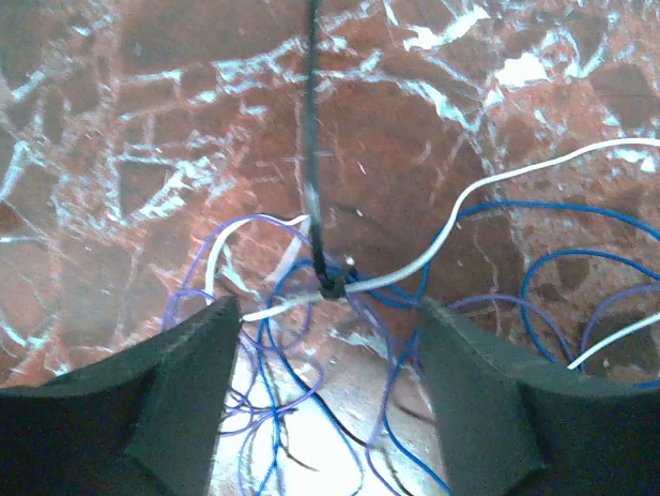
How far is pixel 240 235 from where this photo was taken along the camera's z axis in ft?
0.76

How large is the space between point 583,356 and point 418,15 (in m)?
0.18

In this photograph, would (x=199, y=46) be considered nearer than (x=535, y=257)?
No

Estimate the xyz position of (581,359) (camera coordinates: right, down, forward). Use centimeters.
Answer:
(10.6, 4.7, 17.4)

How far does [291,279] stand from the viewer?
0.22 meters

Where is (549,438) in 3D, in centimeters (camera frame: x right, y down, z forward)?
(3.4, 2.9, 6.3)

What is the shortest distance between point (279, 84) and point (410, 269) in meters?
0.13

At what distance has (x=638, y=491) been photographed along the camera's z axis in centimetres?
4.6

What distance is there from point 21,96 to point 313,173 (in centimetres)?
23.3

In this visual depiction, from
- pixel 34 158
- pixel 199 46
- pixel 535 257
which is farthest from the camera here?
pixel 34 158

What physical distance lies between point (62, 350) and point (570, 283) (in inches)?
11.17

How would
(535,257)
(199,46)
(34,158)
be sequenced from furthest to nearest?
(34,158), (199,46), (535,257)

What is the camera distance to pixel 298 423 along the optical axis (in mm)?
206

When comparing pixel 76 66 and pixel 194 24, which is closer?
pixel 194 24

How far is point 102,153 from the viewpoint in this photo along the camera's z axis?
0.27 meters

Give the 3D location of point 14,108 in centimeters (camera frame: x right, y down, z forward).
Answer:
(-22.4, -9.9, 29.7)

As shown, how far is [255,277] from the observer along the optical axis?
22.5 cm

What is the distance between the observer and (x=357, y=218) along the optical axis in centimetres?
21.3

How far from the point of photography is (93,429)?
0.06m

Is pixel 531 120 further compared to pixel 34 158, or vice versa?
pixel 34 158

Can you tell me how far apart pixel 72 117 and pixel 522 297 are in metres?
0.30

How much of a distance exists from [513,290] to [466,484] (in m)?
0.11

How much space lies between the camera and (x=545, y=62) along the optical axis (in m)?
0.20
